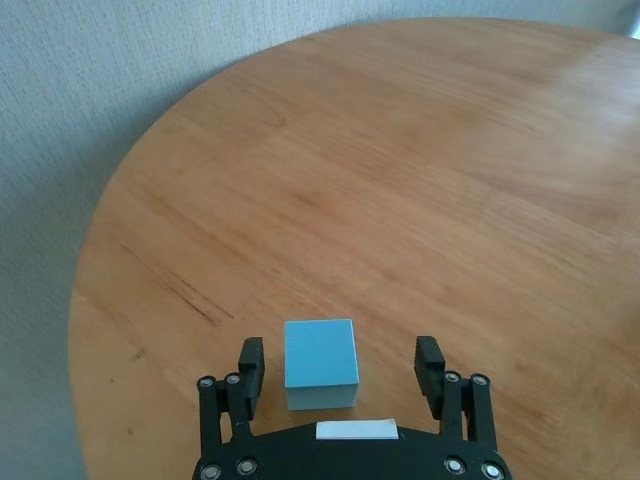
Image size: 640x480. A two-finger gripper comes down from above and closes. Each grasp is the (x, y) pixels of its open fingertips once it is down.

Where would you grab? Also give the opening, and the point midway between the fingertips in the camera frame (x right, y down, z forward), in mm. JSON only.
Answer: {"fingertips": [[264, 374], [376, 371]], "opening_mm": 52, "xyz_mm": [2, 60, 183]}

